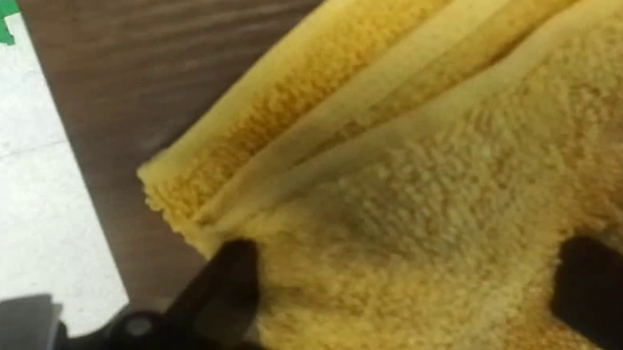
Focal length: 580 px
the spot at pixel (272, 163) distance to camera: 13.6 centimetres
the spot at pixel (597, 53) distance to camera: 12.9 centimetres
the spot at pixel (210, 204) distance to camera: 14.0 centimetres
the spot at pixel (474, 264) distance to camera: 14.0 centimetres
